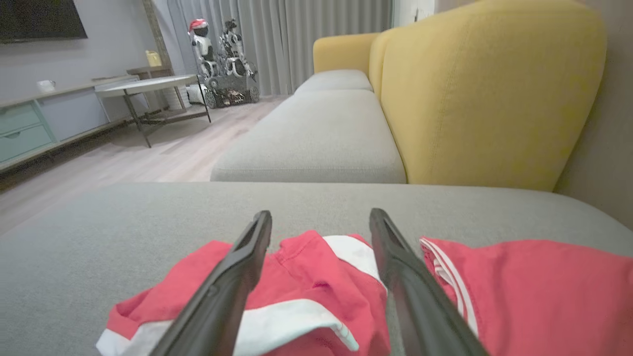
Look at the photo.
the spot at 235,267 vs the spot at 178,119 nearer: the spot at 235,267
the spot at 399,143 vs the spot at 73,89 nearer: the spot at 399,143
the spot at 433,105 vs the spot at 366,42 nearer: the spot at 433,105
the spot at 429,157 distance to camera: 55.4 cm
3D distance between the spot at 399,143 and the spot at 433,105: 25.7 cm
